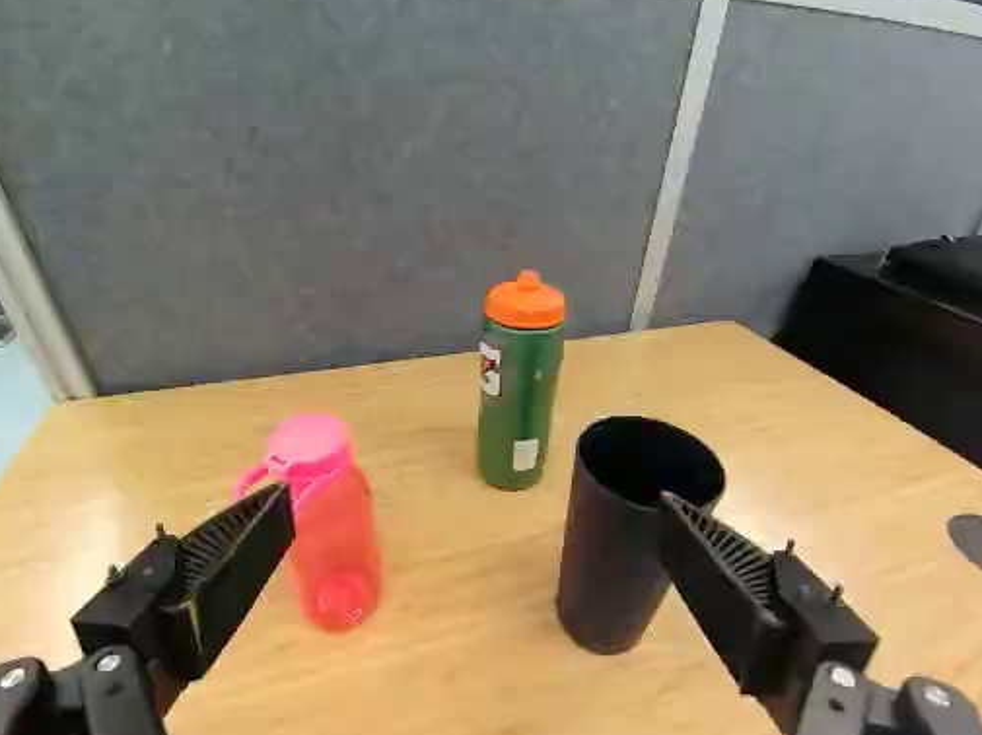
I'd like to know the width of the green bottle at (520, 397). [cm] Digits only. 7.1
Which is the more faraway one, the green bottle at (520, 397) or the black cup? green bottle
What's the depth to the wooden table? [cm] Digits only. 30.9
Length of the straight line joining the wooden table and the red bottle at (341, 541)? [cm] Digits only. 13.4
